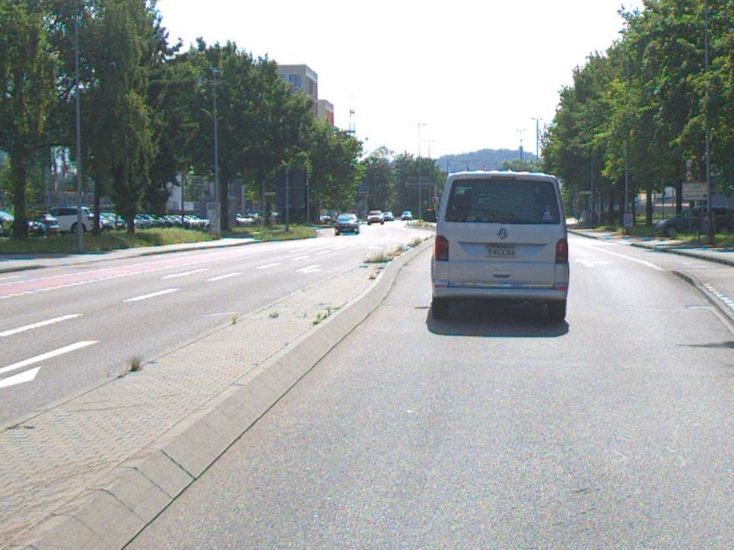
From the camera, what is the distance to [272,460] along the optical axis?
25.8 ft

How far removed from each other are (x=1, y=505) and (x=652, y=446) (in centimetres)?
423

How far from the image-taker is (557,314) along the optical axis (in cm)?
1670

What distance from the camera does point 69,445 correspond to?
24.5 ft

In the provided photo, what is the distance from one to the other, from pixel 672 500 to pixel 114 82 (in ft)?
171

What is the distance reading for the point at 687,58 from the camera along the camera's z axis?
54.2 m

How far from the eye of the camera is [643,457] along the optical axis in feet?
26.6

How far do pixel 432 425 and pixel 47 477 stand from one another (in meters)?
3.36

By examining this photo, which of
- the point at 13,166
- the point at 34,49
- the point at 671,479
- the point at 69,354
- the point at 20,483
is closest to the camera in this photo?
the point at 20,483

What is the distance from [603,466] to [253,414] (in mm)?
2656

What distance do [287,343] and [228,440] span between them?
4677 millimetres

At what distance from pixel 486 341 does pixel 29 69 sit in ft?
91.8

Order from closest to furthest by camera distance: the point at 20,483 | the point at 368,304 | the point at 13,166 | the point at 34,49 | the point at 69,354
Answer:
the point at 20,483 < the point at 69,354 < the point at 368,304 < the point at 34,49 < the point at 13,166

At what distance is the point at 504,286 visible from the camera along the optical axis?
16214 millimetres

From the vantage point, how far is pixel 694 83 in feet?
164

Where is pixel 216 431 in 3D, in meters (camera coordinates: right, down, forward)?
(-0.93, 0.93, 8.26)

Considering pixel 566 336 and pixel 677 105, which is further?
pixel 677 105

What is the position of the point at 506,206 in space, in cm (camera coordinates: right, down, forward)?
(177, -84, 1632)

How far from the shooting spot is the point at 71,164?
5773cm

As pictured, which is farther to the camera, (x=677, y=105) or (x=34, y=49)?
(x=677, y=105)

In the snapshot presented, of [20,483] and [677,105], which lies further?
[677,105]

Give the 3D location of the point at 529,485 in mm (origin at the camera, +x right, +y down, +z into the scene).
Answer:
(928, 1148, 7371)

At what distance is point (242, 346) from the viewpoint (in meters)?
12.7
